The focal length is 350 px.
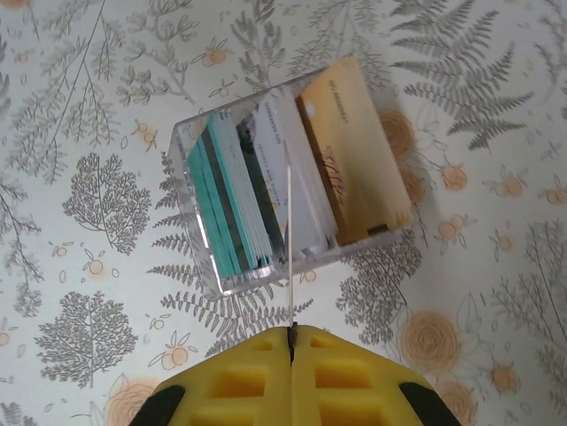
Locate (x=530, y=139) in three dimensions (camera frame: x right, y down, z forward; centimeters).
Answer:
(18.3, -5.5, 25.6)

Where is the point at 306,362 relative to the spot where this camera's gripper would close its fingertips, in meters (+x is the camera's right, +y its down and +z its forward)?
(0.003, -0.005, -0.023)

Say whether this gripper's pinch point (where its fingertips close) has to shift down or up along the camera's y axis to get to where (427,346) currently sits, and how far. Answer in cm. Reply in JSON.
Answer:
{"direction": "down", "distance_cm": 5.4}

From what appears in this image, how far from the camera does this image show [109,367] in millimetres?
221

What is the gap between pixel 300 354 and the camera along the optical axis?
0.241ft

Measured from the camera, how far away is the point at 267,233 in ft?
0.604

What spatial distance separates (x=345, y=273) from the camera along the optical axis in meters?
0.236

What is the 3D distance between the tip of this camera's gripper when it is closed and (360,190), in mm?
103

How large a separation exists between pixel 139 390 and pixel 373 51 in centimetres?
28.9

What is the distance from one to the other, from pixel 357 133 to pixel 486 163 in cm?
13.6

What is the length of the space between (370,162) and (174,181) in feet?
0.454

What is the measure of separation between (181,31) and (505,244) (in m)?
0.285

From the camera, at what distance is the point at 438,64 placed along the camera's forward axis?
0.865 ft

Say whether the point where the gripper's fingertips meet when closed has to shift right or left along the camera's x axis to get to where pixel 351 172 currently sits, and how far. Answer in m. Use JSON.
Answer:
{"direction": "right", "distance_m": 0.033}

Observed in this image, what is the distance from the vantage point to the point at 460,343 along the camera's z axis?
231 millimetres

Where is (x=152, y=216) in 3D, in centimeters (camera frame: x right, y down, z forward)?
(-9.2, 0.2, 23.7)

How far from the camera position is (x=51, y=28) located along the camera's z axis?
0.256 metres

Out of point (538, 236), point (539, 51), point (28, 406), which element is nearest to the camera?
point (28, 406)

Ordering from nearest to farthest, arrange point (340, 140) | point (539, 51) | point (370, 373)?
1. point (370, 373)
2. point (340, 140)
3. point (539, 51)

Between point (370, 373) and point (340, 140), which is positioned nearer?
point (370, 373)

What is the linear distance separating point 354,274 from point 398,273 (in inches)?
1.19

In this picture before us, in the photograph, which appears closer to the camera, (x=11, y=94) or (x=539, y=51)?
(x=11, y=94)

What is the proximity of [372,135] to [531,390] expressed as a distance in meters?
0.205

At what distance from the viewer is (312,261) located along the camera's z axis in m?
0.186

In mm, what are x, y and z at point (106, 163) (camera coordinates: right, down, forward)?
(-126, -34, 242)

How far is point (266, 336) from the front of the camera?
83 millimetres
